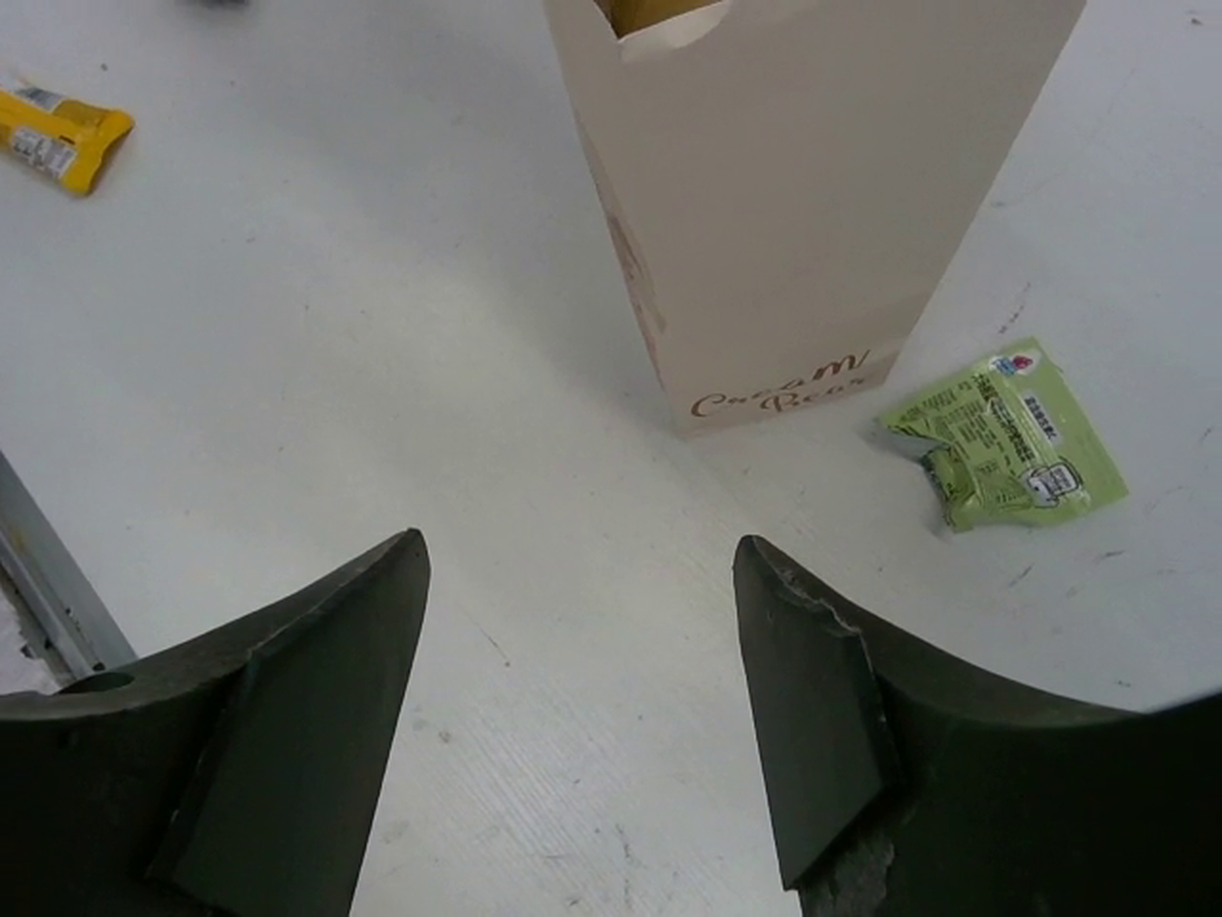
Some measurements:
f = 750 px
<question>Measure the width of the green packet at (999, 434) from the image.
[A] 2.1 centimetres
[B] 4.2 centimetres
[C] 8.3 centimetres</question>
<answer>[C]</answer>
<question>What is the Euclidean distance between the yellow packet at (52, 132) and the green packet at (999, 434)?
[A] 61.9 centimetres
[B] 130.6 centimetres
[C] 275.3 centimetres</question>
<answer>[A]</answer>
